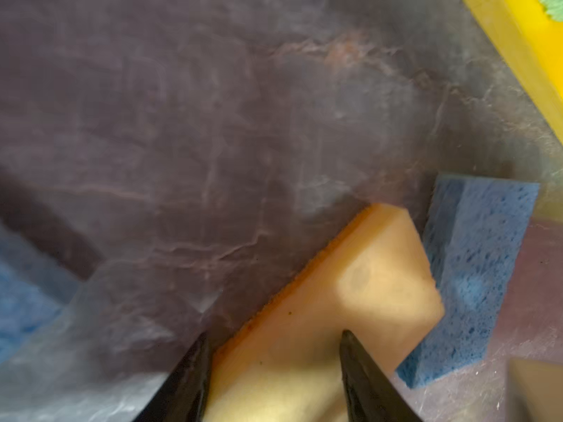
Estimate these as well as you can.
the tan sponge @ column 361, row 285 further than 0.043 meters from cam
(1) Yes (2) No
(1)
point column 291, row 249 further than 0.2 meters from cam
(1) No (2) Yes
(1)
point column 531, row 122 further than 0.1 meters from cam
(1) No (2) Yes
(2)
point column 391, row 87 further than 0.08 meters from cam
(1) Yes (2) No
(1)
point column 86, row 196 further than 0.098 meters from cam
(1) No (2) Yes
(1)
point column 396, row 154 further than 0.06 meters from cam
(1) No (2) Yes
(2)
